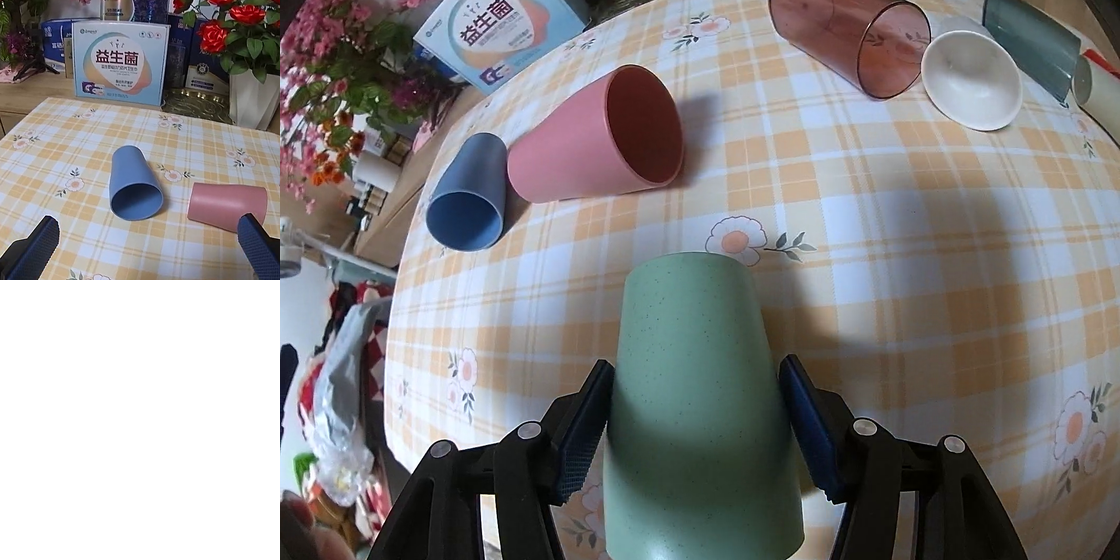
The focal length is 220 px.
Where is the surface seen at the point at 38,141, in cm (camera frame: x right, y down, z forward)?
(-21.5, 0.1, 43.7)

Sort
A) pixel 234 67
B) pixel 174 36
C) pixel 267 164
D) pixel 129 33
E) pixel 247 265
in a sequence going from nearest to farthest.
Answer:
pixel 247 265 < pixel 267 164 < pixel 234 67 < pixel 129 33 < pixel 174 36

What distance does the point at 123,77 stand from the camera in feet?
2.034

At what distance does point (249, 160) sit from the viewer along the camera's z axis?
43.3 cm

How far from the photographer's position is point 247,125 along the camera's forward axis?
1.849ft

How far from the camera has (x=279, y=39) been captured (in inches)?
14.32

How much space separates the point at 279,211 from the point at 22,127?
1.876ft

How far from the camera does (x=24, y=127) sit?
475 mm

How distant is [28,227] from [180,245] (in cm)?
21.6

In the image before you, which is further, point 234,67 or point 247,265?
point 234,67

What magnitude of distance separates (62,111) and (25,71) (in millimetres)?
444

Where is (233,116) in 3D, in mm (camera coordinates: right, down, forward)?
(268, -71, 595)

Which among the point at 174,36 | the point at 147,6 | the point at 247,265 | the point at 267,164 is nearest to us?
the point at 247,265

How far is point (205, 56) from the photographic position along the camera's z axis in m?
0.711

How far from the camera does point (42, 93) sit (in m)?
0.705

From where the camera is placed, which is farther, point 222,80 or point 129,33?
point 222,80

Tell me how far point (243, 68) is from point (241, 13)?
0.455 feet

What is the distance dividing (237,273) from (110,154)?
0.989ft

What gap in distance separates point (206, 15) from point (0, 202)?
0.781m

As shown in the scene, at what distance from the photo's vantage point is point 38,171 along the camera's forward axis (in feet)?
1.200

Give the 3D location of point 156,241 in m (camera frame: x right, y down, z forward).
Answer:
(0.021, 0.136, 0.276)

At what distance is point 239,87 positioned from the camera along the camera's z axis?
51.6 centimetres
